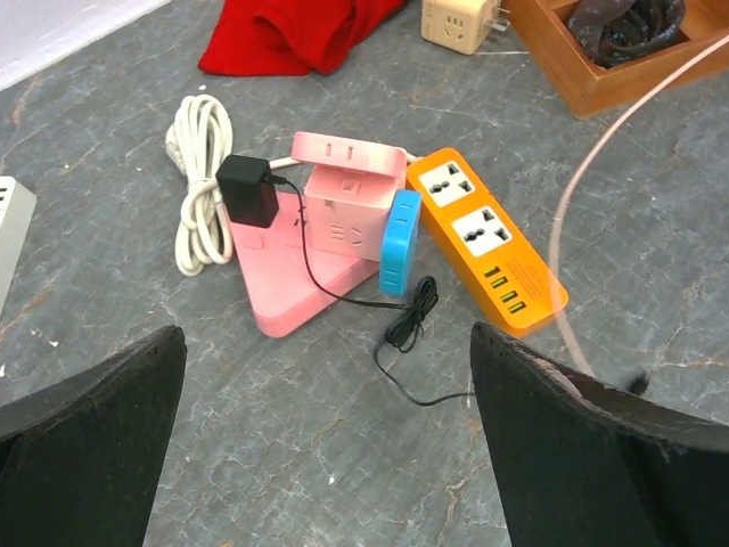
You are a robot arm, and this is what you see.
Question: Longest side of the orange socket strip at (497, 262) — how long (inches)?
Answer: Around 6.3 inches long.

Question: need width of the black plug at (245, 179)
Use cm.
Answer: About 4.0 centimetres.

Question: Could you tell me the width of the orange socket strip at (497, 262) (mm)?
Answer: Something like 55 millimetres.

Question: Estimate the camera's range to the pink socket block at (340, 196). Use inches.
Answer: 12.5 inches or so.

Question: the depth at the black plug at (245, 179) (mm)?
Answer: Roughly 348 millimetres.

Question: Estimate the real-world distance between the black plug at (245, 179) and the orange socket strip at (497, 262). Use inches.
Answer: Around 7.5 inches.

